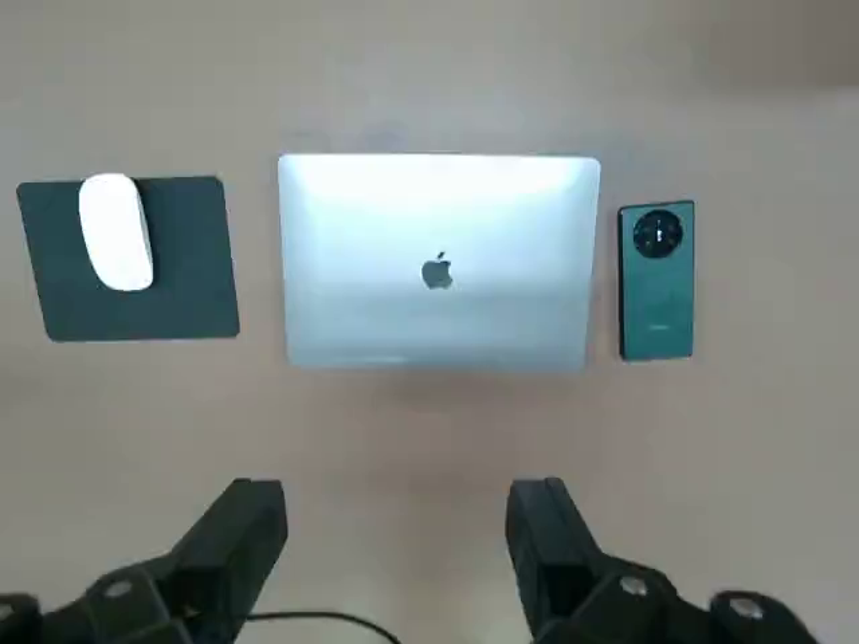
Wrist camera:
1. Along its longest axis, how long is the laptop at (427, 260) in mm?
about 305 mm
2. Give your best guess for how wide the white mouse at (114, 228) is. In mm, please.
about 62 mm
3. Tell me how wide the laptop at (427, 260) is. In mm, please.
about 210 mm
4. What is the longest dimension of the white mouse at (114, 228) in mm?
about 112 mm
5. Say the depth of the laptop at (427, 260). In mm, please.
about 514 mm
